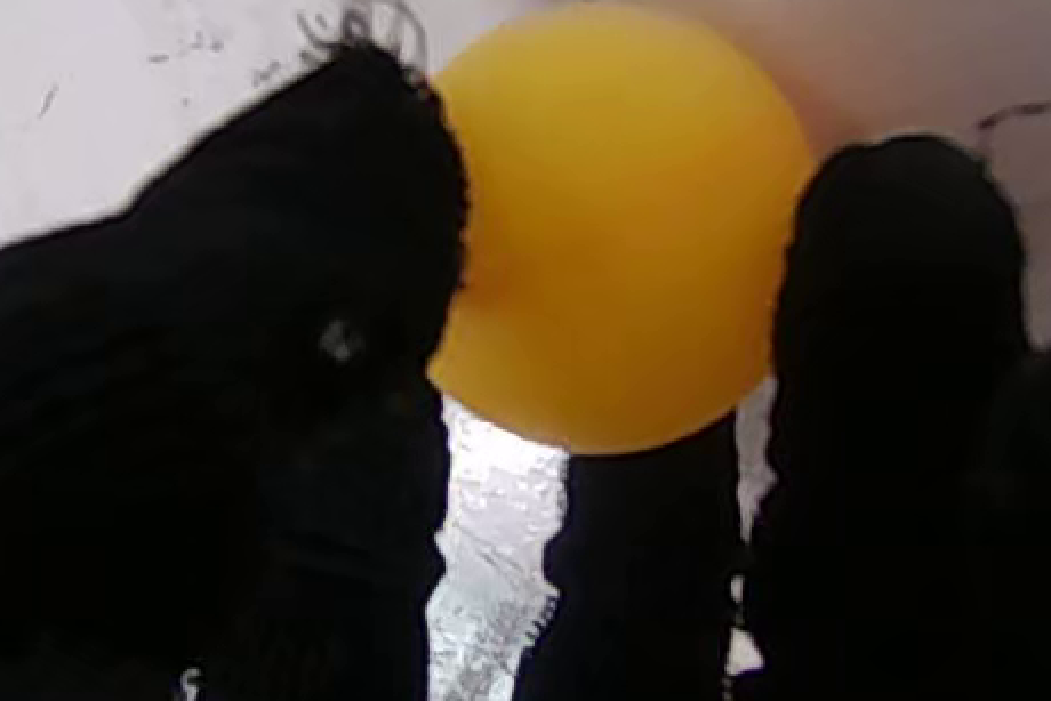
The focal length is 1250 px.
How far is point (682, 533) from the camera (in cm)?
13.9
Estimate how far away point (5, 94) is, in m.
0.212
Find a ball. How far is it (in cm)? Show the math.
Position in the image: (627, 131)
Edge pixels: (621, 451), (624, 8)
Size in the image = sqrt((624 - 621)**2 + (451 - 8)**2) = 443 px
Actual size ~ 4.1 cm
Depth = focal length * actual size / size in the image = 1250 * 4.1 / 443 = 11.6 cm
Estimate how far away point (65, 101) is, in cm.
20.0
